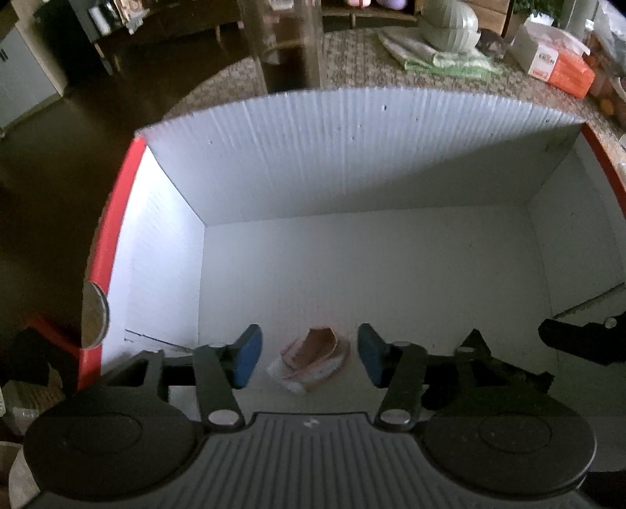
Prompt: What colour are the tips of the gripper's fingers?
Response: The fingertips are a dark greyish blue.

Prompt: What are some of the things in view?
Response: In view are a black gripper with two fingers, an open cardboard box, a small pinkish-white object, a speckled countertop, a folded cloth, a tissue box and a clear container.

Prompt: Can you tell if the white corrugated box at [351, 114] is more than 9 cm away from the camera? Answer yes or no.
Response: Yes

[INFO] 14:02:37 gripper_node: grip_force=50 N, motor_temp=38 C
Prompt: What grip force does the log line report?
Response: The log line reports a grip force of 50 N.

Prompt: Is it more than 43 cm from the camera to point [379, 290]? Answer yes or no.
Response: No

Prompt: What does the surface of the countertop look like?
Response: The countertop has a speckled, granite-like pattern.

